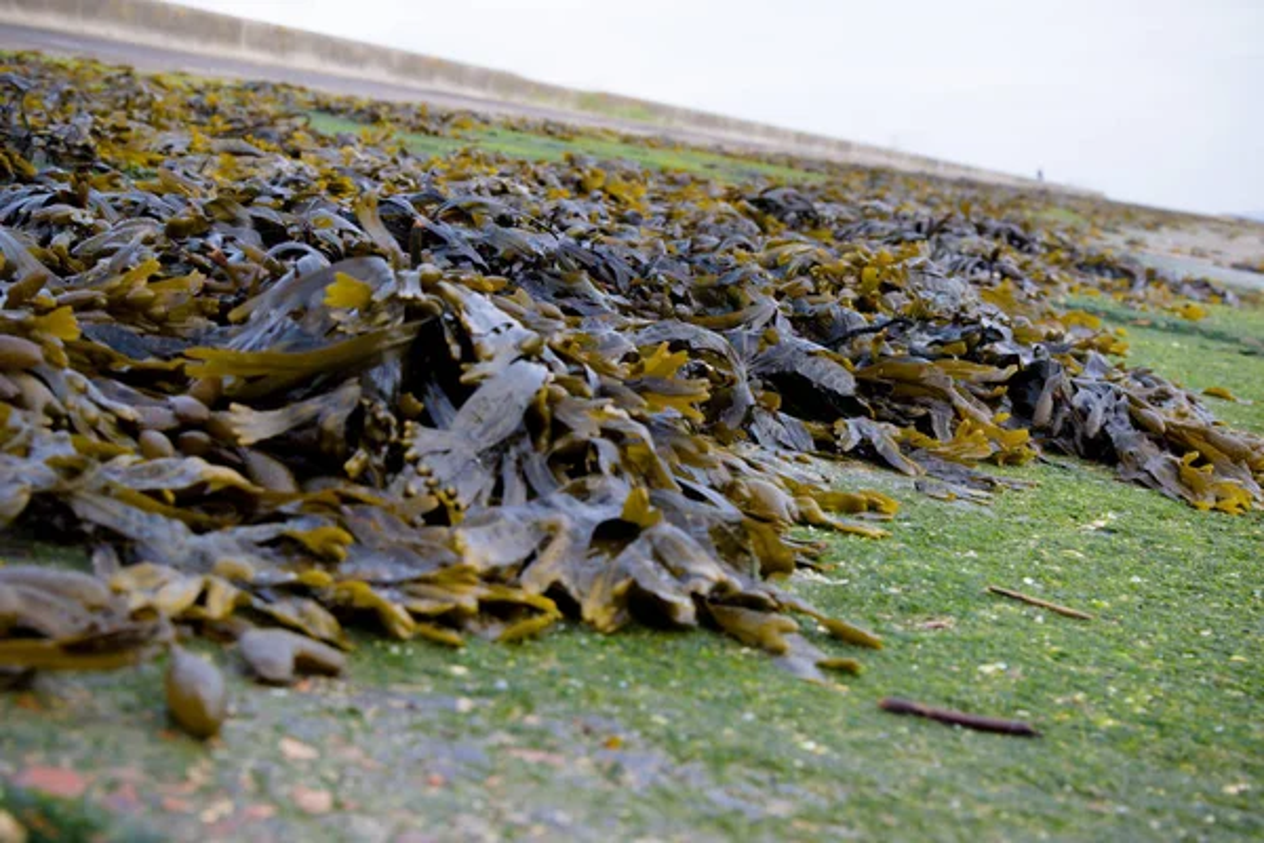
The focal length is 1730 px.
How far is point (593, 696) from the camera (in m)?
0.89
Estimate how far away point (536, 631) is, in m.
0.91
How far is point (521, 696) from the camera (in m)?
0.88
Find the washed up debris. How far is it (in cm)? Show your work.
Location: (959, 717)
Edge pixels: (879, 702), (1039, 734)
Apparent size = √((1039 − 879)² + (734 − 702)²) = 163 px
Physical size ≈ 8.5 cm
Distance from the camera = focal length × physical size / apparent size = 1730 × 8.5 / 163 = 90.2 cm
